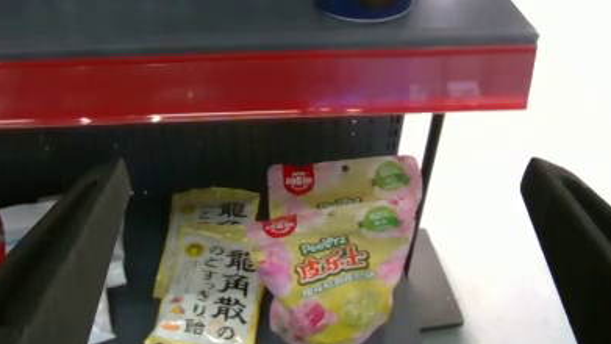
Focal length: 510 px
Query: Depth estimate for the bags at [330, 265], please. (Unit: centimeters) Number only.
Result: 56.2
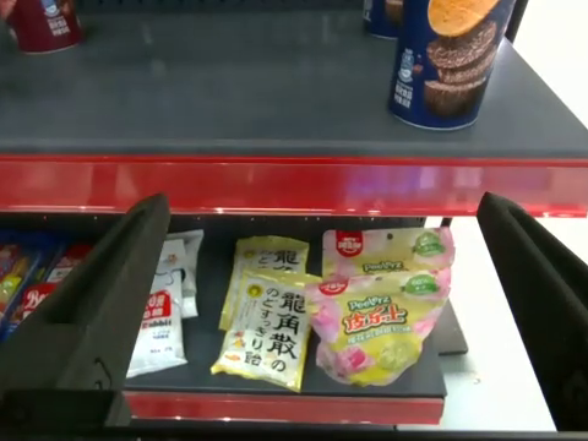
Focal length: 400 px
Query: Depth estimate for pixel [414, 380], please. (Unit: centimeters) Number only.
Result: 60.4
